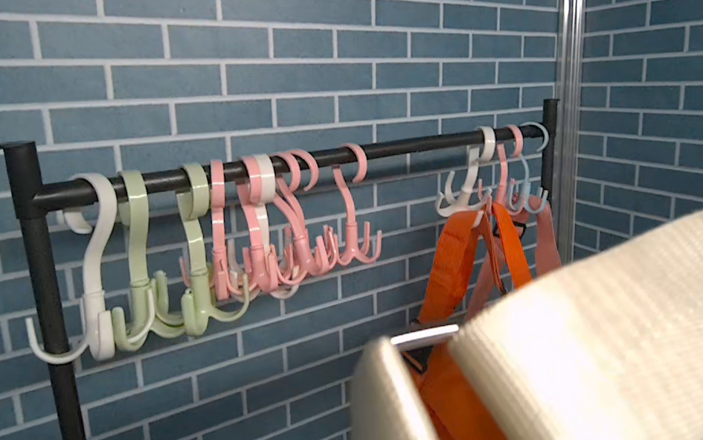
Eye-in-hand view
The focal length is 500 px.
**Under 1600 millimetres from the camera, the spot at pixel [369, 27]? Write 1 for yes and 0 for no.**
1

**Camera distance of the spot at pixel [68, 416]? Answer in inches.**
16.1 inches

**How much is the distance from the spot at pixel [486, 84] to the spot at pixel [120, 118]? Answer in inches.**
22.7 inches

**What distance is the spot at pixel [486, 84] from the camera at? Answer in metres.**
0.843 metres

